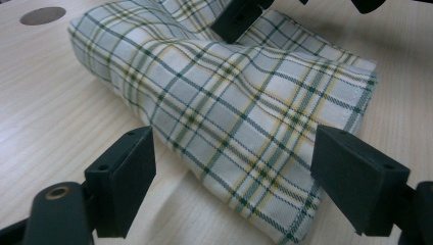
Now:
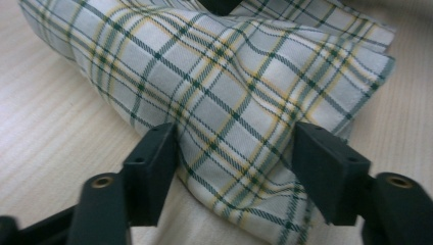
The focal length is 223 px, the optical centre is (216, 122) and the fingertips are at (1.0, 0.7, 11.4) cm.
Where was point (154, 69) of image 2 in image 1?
[176, 84]
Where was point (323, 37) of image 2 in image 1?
[314, 58]
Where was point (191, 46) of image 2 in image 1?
[205, 67]
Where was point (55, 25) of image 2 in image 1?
[98, 53]
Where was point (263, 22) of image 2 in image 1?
[265, 48]
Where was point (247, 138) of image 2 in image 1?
[255, 135]
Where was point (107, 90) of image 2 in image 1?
[136, 101]
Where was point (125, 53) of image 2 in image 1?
[152, 72]
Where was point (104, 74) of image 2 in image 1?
[133, 89]
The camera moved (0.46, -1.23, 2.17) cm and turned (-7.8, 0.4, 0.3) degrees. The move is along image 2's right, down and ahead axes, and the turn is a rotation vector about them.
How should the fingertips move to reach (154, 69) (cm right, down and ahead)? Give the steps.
Same point in image 1: (176, 84)
Lens distortion: small
Corrected for the turn = (176, 84) rotated by (7.8, -0.4, -0.3) degrees = (173, 52)
Parallax in x = 173 − 154 = 19 px
Pixels from centre = 173 − 216 = -43 px
Depth = (focal length × move right − pixels from centre × move ahead) ÷ parallax = (223 × 0.46 − (-43) × 2.17) ÷ 19 = (102.58 − (-93.31)) ÷ 19 = 195.89 ÷ 19 = 10.3 cm
Right of the camera = (x − centre x) × depth ÷ focal length = (154 − 216) × 10.3 ÷ 223 = -2.9 cm
Down from the camera = (y − centre y) × depth ÷ focal length = (69 − 122) × 10.3 ÷ 223 = -2.4 cm
Offset = (right, down, depth) − fingertips = (-2.9, -2.4, 10.3) − (1.0, 0.7, 11.4) = (-3.9, -3.1, -1.1) cm
Between the fingers? no
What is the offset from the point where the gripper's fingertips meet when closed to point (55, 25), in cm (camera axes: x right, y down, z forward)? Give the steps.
Same point in image 1: (98, 53)
Lens distortion: small
Corrected for the turn = (98, 53) rotated by (7.8, -0.4, -0.3) degrees = (89, 18)
Parallax in x = 89 − 55 = 34 px
Pixels from centre = 89 − 216 = -127 px
Depth = (focal length × move right − pixels from centre × move ahead) ÷ parallax = (223 × 0.46 − (-127) × 2.17) ÷ 34 = (102.58 − (-275.59)) ÷ 34 = 378.17 ÷ 34 = 11.1 cm
Right of the camera = (x − centre x) × depth ÷ focal length = (55 − 216) × 11.1 ÷ 223 = -8.0 cm
Down from the camera = (y − centre y) × depth ÷ focal length = (25 − 122) × 11.1 ÷ 223 = -4.8 cm
Offset = (right, down, depth) − fingertips = (-8.0, -4.8, 11.1) − (1.0, 0.7, 11.4) = (-9.0, -5.5, -0.3) cm
Between the fingers? no
